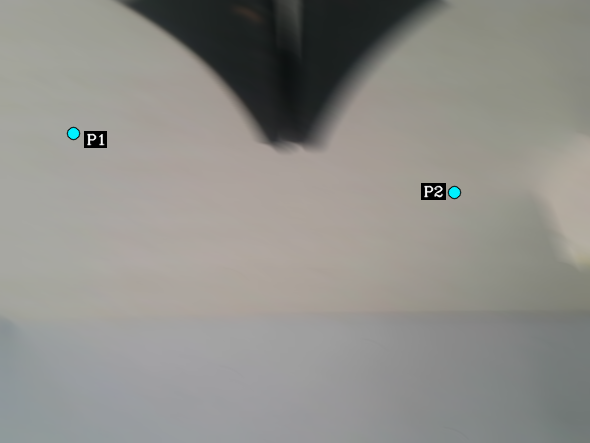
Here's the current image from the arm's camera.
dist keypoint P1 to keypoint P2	344 millimeters
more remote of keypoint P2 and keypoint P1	keypoint P2
